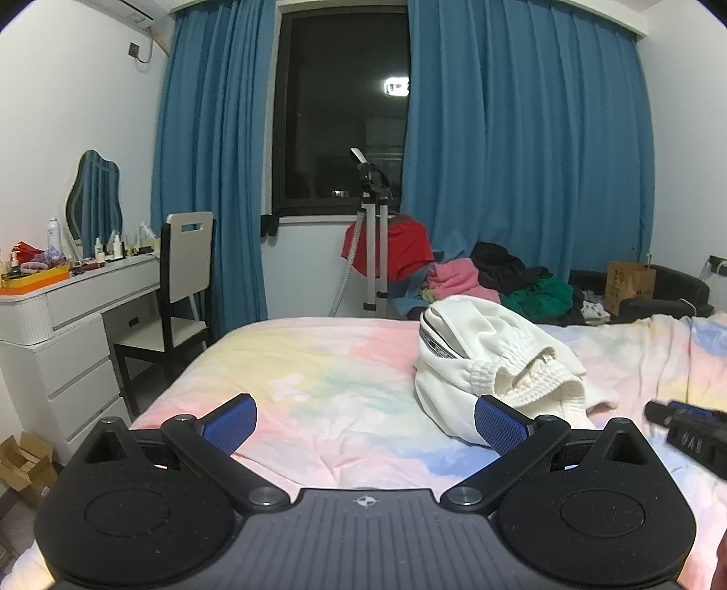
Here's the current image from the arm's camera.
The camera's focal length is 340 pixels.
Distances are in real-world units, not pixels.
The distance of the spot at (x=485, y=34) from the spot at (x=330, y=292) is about 1.85 meters.
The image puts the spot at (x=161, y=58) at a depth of 1.47 meters.
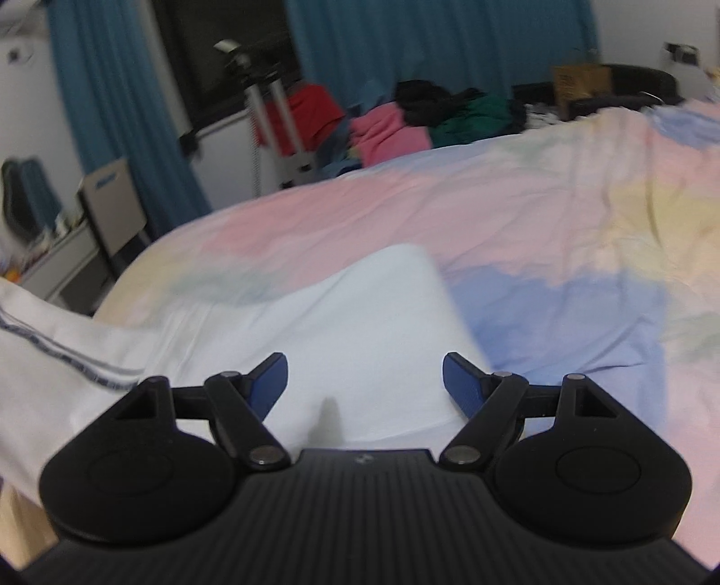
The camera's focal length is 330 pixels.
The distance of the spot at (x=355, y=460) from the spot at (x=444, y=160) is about 0.60 meters.
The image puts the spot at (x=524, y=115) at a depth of 1.06 meters.
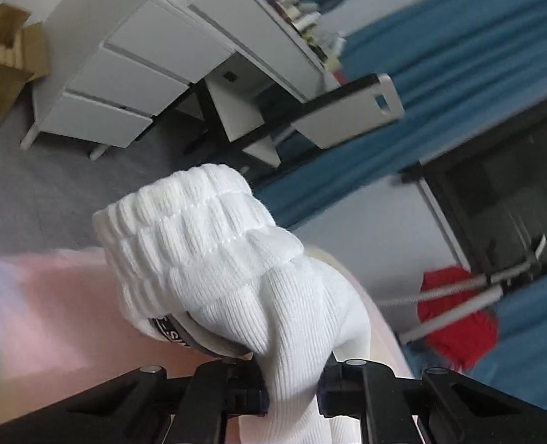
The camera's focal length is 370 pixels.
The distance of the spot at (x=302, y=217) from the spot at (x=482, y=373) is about 1.22 meters.
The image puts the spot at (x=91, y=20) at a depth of 0.87 meters.
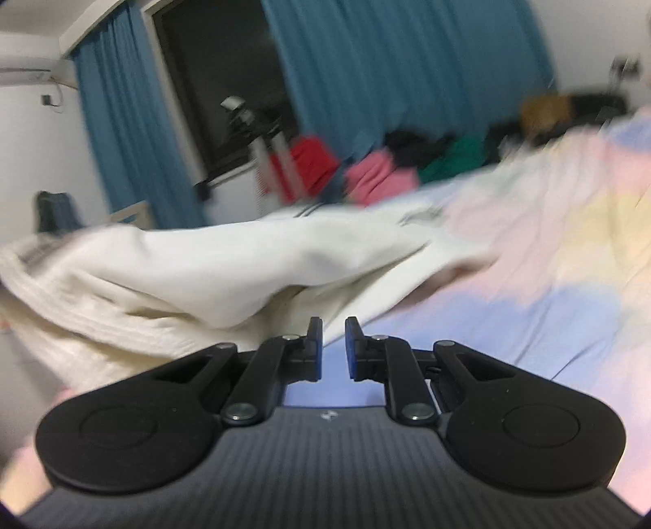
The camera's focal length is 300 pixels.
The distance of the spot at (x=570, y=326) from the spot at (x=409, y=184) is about 1.11 meters.
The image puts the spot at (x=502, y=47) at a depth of 1.20 meters.
